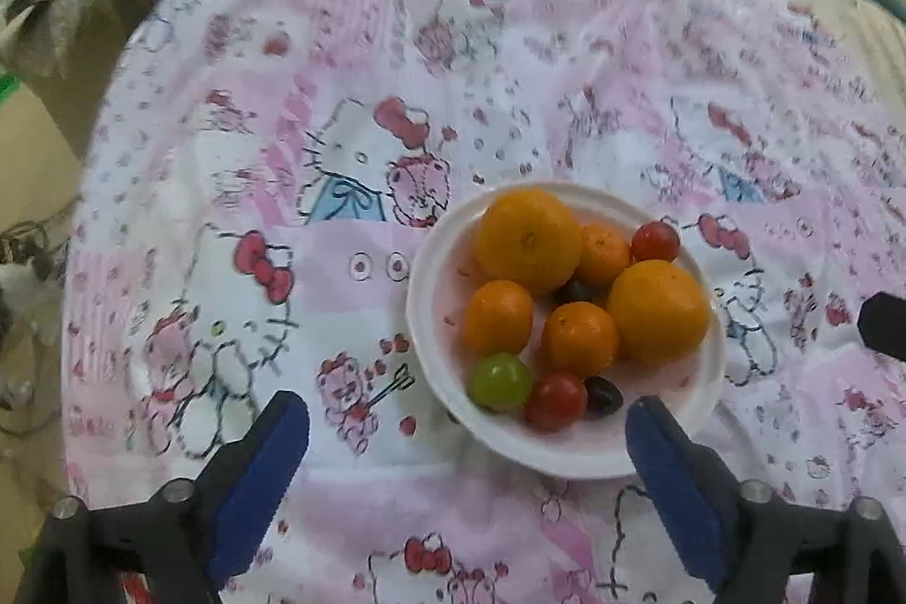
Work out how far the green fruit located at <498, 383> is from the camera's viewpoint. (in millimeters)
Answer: roughly 215 millimeters
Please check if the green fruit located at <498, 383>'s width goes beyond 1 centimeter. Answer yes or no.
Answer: yes
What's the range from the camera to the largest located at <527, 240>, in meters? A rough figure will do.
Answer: roughly 0.24 meters
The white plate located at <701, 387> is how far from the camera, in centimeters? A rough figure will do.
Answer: roughly 23 centimeters
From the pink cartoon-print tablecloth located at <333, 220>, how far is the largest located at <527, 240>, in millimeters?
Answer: roughly 120 millimeters
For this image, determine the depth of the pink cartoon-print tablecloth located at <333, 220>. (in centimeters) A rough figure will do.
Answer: roughly 27 centimeters
